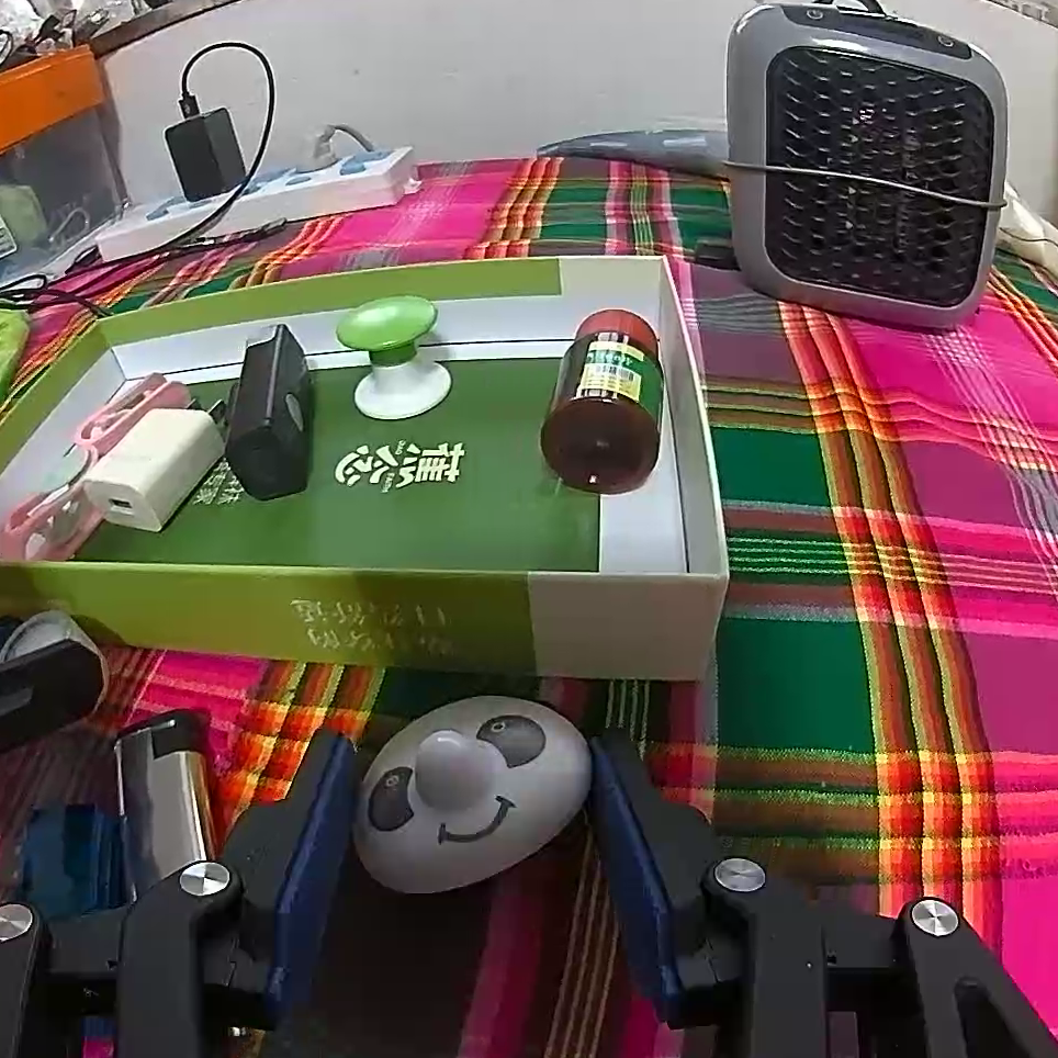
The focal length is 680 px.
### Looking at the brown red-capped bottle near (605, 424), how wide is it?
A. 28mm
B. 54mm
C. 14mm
A

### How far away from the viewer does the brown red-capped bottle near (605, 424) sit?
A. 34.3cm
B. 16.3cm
B

